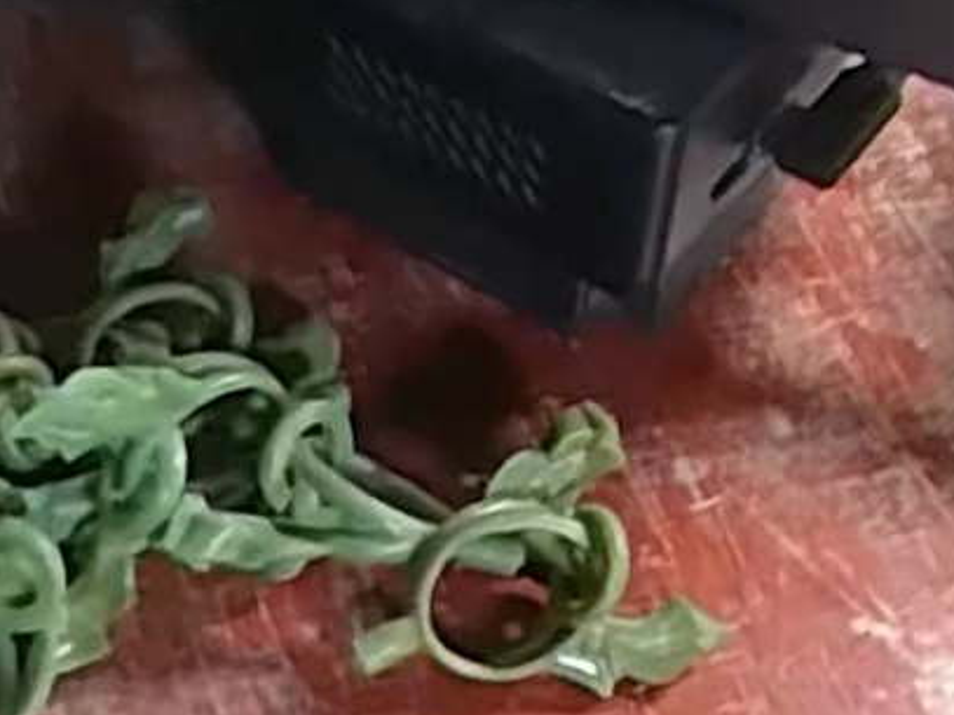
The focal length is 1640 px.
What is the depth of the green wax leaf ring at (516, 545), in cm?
21.4
